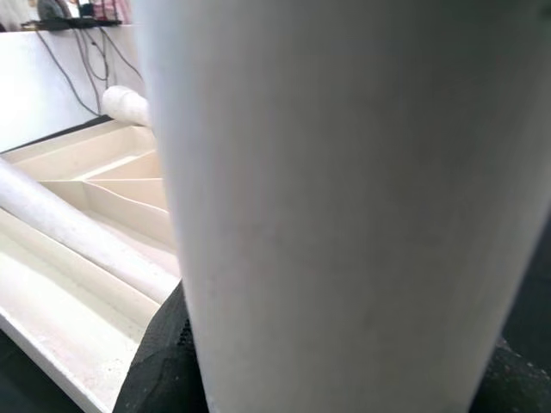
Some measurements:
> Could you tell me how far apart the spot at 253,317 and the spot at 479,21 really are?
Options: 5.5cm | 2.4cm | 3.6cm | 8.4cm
5.5cm
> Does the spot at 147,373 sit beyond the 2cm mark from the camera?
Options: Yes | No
Yes
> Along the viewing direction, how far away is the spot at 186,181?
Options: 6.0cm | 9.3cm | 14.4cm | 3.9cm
6.0cm
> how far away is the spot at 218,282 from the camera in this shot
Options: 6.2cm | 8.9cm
6.2cm
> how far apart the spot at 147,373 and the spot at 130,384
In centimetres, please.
0.3cm.
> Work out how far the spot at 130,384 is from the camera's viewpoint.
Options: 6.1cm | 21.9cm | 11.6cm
6.1cm
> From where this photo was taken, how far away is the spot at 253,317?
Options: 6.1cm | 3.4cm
6.1cm
